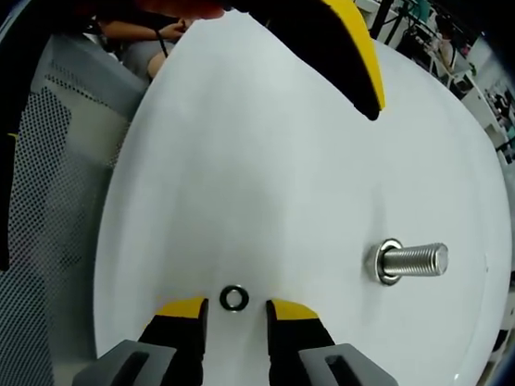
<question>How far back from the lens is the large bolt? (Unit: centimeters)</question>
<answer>9.5 cm</answer>
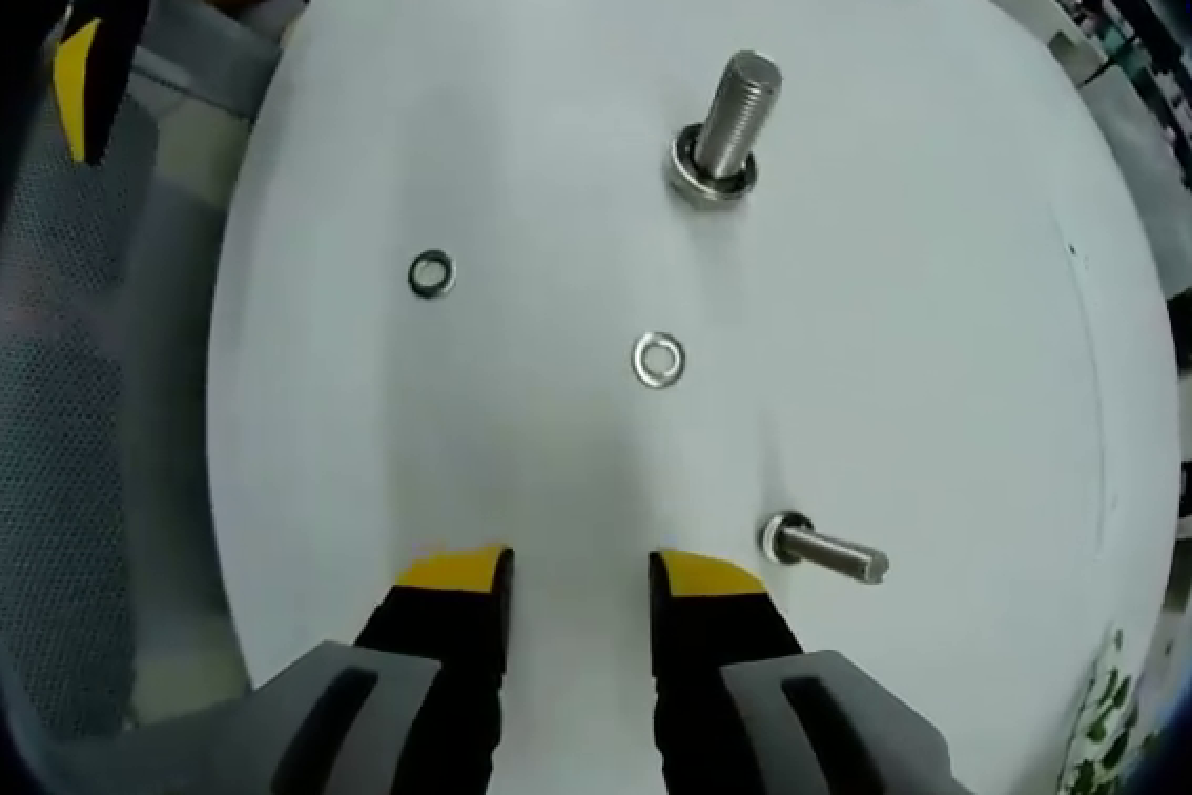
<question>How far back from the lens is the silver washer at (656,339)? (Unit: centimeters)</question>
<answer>15.5 cm</answer>
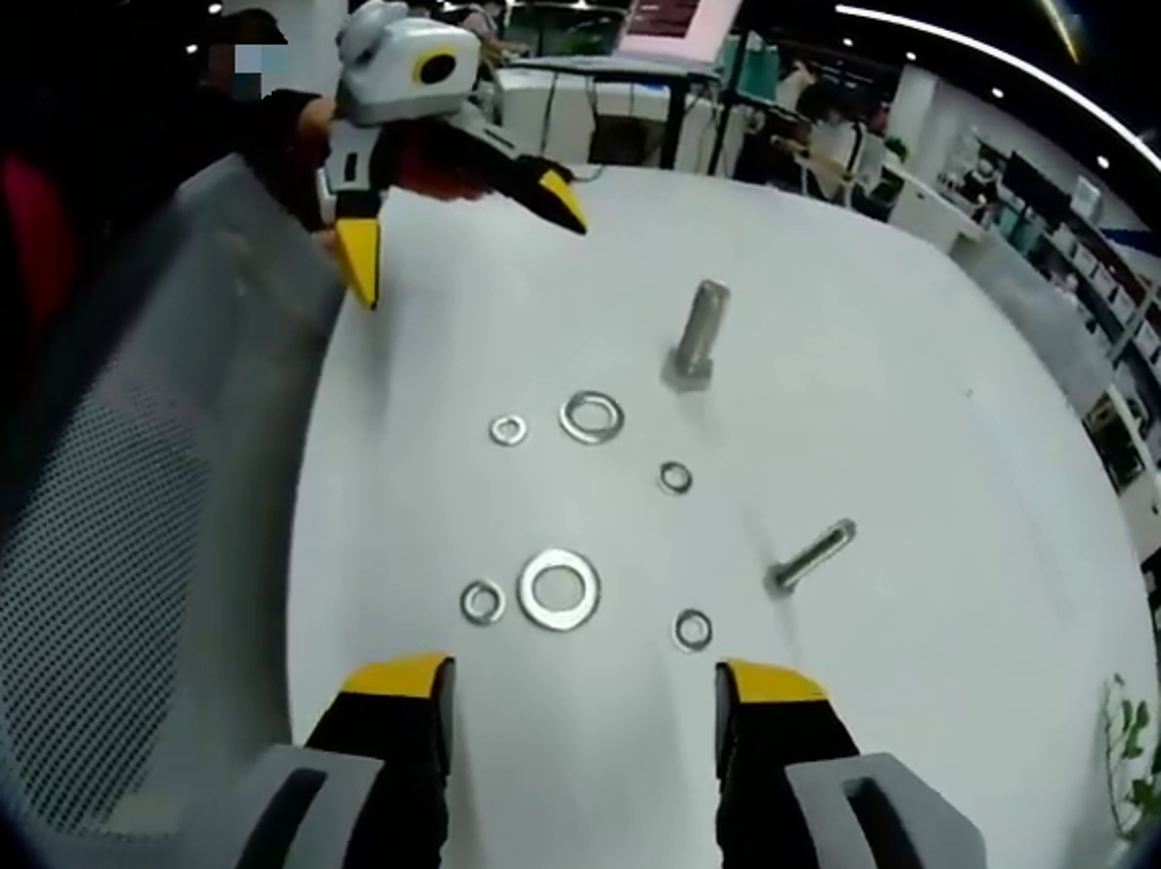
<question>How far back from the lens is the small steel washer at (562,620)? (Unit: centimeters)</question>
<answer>17.4 cm</answer>
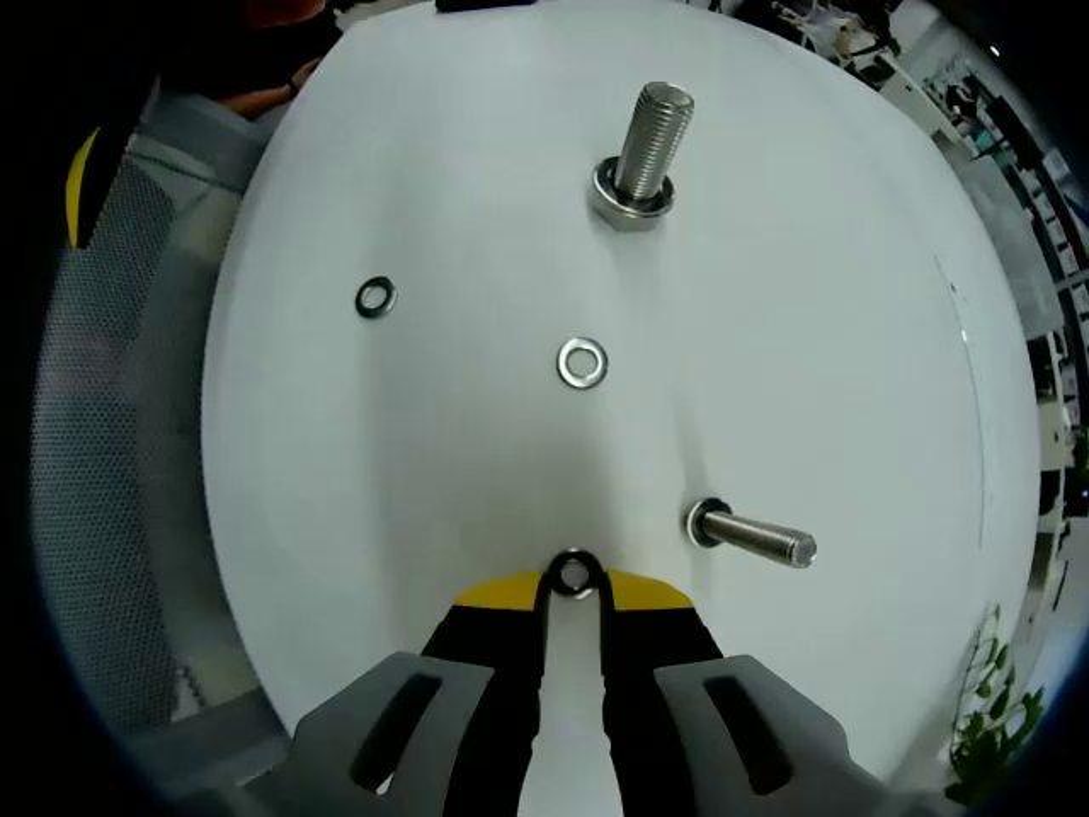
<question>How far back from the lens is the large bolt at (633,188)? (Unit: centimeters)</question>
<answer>12.0 cm</answer>
